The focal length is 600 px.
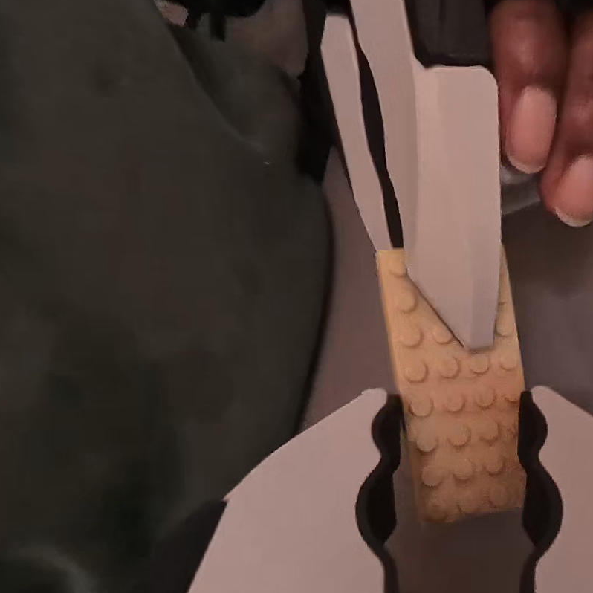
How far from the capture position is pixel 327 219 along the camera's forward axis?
314 millimetres

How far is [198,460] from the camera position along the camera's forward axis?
0.262 metres

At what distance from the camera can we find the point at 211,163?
28.2 cm

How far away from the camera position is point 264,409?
0.265 meters

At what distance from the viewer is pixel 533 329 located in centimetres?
19.8

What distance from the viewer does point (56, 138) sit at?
10.51 inches

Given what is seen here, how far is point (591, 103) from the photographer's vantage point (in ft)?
0.404
